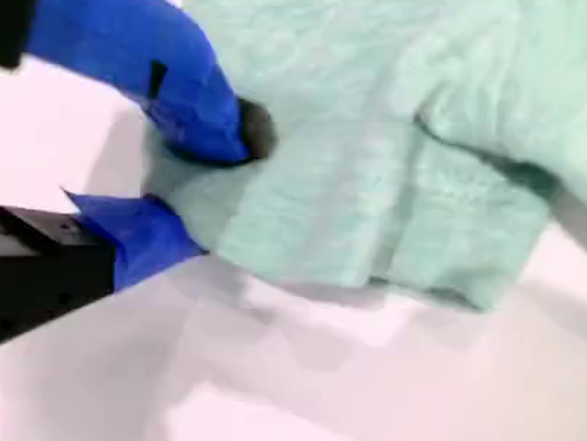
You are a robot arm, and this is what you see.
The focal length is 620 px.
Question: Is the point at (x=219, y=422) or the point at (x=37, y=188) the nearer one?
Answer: The point at (x=219, y=422) is nearer.

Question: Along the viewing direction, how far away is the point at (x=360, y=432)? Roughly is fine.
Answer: It's roughly 0.09 m from the lens.

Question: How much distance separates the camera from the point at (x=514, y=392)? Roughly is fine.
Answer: I'd estimate 0.08 m.

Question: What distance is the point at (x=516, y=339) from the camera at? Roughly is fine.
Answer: The camera is 0.08 m from the point at (x=516, y=339).

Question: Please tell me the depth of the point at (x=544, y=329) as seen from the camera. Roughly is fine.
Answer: The depth is 0.08 m.

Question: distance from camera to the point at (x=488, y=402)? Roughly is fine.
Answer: It's roughly 0.08 m from the lens.

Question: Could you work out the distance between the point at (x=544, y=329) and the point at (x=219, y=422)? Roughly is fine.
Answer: roughly 0.06 m

